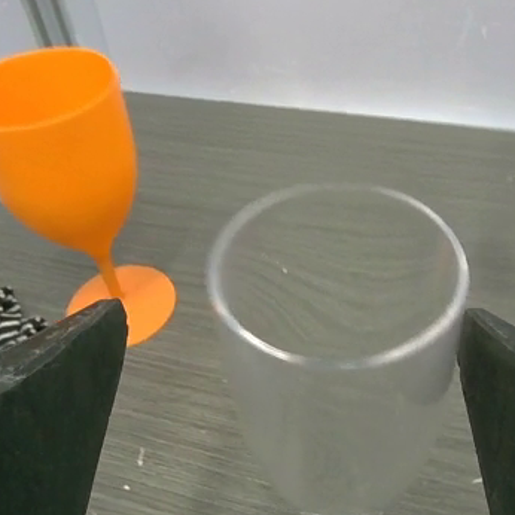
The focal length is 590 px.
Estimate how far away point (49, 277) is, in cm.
42.4
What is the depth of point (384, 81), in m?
0.55
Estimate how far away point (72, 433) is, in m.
0.12
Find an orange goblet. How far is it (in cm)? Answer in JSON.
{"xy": [72, 177], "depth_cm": 28.3}
